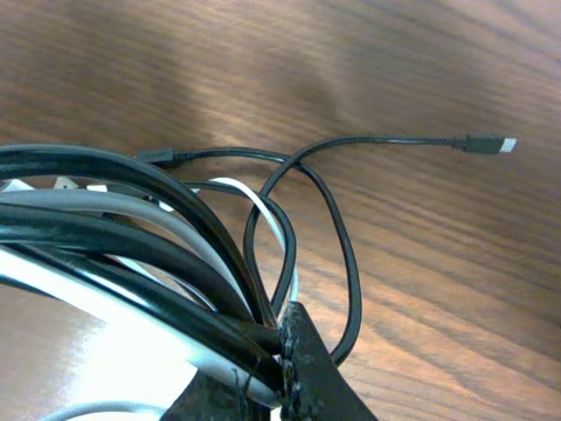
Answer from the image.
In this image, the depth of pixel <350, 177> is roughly 22.0 centimetres.
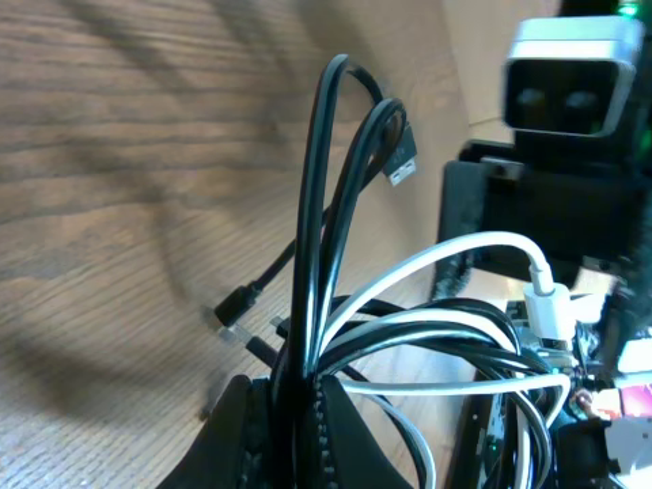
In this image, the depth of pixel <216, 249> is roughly 23.5 centimetres.
